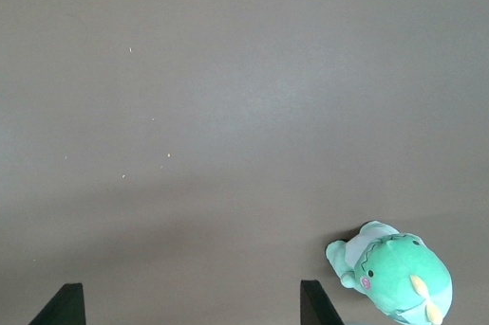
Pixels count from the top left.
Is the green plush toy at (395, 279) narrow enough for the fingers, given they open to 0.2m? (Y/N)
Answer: Y
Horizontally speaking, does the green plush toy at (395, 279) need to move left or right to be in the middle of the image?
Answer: left
